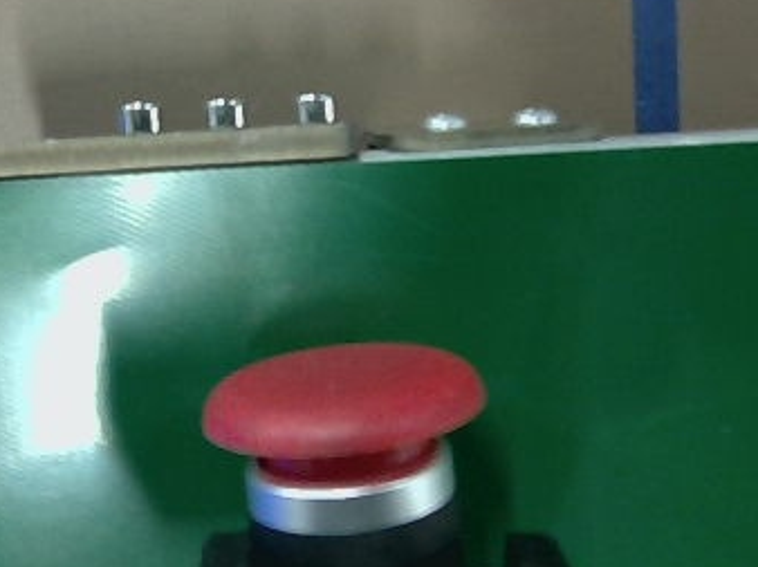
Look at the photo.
Question: Along whichever side is longest, how long is the red-capped button @ (x=317, y=406)? No need to be exact.
Answer: 4 centimetres

